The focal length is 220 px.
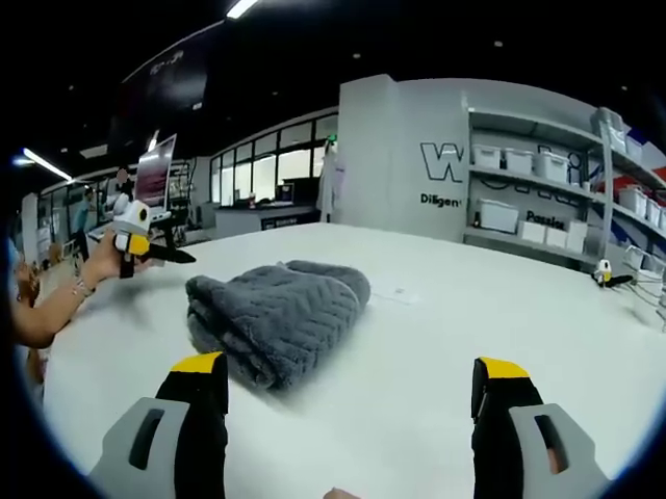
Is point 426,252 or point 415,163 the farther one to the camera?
point 415,163

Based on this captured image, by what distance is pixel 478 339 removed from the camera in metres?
0.238

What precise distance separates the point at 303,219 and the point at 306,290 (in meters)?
2.585

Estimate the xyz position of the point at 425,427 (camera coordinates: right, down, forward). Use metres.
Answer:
(0.064, 0.134, 0.129)

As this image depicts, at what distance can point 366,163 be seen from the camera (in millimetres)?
2600

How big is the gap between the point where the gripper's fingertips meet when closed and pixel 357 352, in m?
0.110

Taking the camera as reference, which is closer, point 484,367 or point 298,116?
point 484,367

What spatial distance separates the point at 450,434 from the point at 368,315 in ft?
0.660

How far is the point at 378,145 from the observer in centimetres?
246.8

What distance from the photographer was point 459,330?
26.3 cm

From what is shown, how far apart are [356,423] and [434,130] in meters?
2.804

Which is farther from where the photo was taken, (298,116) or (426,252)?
(298,116)

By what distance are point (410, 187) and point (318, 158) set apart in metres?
2.028

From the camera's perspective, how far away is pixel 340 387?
0.178 m

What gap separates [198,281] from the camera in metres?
0.214

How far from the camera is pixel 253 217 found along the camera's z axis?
2276mm

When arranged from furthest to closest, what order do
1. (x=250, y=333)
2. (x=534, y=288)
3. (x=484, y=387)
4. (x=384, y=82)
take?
(x=384, y=82) → (x=534, y=288) → (x=250, y=333) → (x=484, y=387)

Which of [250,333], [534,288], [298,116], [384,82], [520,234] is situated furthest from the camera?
[298,116]

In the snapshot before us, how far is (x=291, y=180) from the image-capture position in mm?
4044

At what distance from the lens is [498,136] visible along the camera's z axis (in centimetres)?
171.3

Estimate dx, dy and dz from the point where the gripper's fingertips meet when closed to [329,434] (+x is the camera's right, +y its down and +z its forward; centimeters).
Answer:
(-2.3, 7.7, 0.0)

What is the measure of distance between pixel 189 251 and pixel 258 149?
5049 mm

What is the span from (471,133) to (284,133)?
3.710m

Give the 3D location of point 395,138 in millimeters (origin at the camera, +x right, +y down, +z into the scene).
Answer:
(623, -1487, 2373)

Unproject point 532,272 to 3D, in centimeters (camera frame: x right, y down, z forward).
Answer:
(57.9, 4.2, 50.0)

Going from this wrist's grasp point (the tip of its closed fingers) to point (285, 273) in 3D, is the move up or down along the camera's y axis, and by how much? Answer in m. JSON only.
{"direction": "up", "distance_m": 0.035}

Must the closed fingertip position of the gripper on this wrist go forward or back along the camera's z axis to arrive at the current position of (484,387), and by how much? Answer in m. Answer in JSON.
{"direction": "back", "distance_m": 0.062}
